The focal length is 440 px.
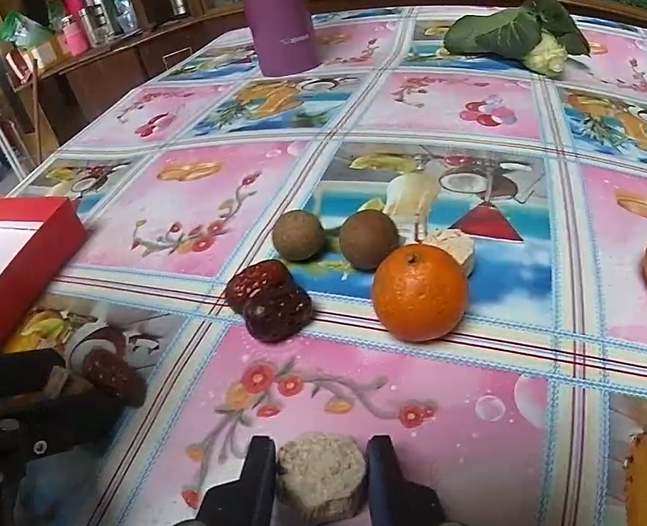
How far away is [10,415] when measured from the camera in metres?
0.11

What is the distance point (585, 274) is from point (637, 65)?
367mm

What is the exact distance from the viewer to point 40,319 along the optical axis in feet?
0.68

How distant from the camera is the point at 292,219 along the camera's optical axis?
7.52 inches

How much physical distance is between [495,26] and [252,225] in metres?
0.33

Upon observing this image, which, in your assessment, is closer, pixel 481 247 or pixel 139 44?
pixel 481 247

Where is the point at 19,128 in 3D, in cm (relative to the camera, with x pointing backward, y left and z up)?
(-179.4, 152.4, 76.5)

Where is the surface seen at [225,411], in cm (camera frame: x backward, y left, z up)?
(-14.5, 3.4, -5.1)

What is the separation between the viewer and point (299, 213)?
7.55 inches

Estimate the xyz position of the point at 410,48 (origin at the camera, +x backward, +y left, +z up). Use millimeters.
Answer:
(-436, -93, 238)

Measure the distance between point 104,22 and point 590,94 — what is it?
1826mm

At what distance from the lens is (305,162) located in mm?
265

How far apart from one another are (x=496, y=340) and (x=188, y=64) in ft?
1.75

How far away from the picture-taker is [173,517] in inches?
4.60

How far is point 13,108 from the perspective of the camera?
172.7 centimetres

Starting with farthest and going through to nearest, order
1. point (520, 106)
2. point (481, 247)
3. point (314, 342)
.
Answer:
point (520, 106) > point (481, 247) > point (314, 342)

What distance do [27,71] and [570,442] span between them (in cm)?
221.8

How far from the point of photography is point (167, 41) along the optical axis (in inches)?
52.22

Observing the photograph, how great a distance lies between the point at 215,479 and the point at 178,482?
14 millimetres

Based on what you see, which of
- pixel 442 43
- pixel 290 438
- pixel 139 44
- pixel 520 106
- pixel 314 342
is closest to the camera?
pixel 290 438

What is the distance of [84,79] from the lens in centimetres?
143.8

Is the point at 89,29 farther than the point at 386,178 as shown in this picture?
Yes

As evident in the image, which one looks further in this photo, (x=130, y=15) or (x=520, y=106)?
(x=130, y=15)
